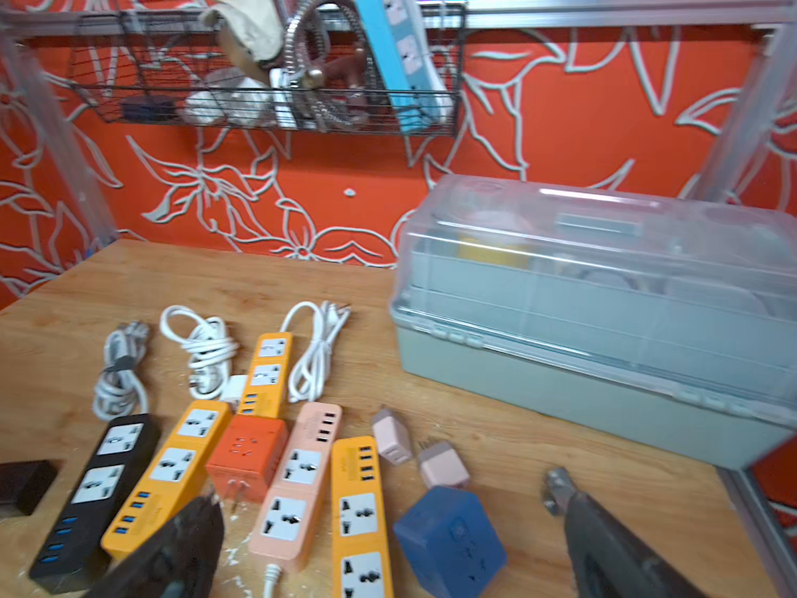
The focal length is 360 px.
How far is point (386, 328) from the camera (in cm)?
59.4
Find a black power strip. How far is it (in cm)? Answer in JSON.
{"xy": [69, 564], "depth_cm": 31.0}
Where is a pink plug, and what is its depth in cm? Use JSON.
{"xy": [388, 430], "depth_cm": 39.5}
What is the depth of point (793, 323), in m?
0.319
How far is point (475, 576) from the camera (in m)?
0.280
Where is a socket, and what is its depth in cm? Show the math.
Location: (300, 481)
Opposite edges: (273, 479), (322, 491)
Apparent span = sqrt((322 - 273)^2 + (491 - 479)^2) = 50 px
True span ≈ 5.2 cm
Depth = focal length * true span / apparent span = 360 * 5.2 / 50 = 37.4 cm
